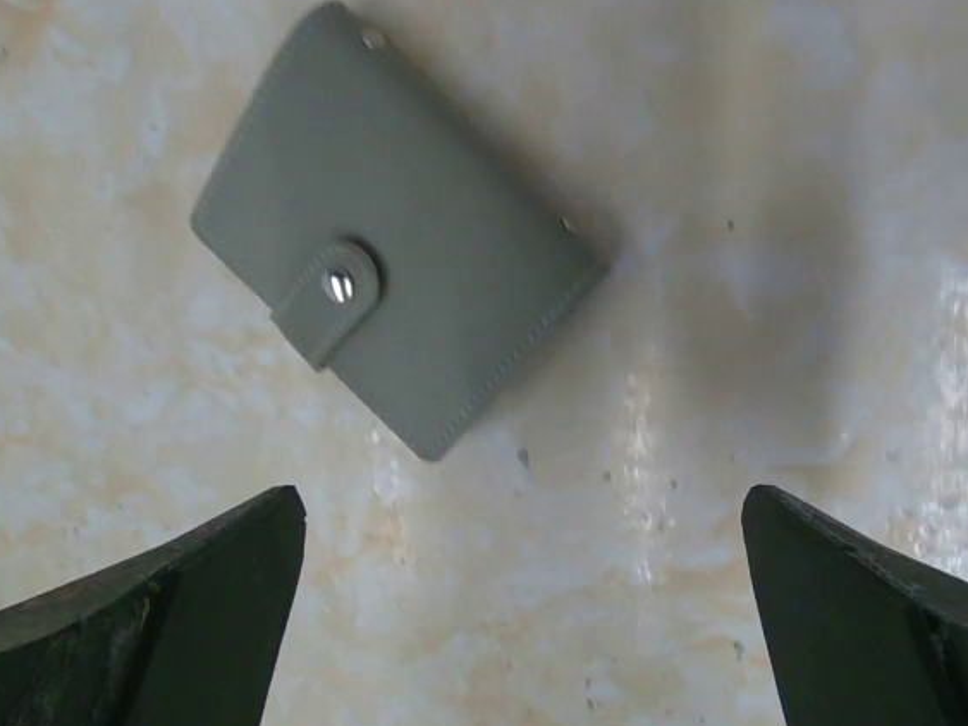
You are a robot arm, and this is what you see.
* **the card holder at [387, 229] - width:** 4.1 in.
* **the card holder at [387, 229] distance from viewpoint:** 7.9 in.
